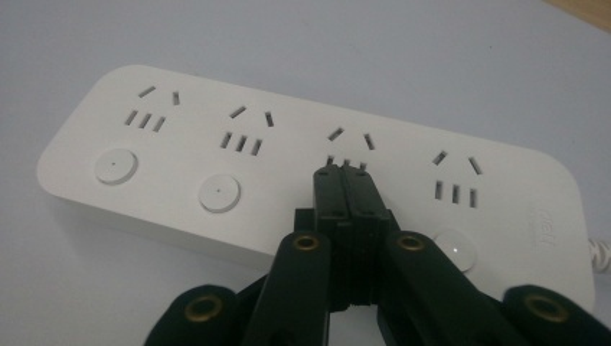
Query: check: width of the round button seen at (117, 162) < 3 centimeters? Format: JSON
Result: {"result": true}
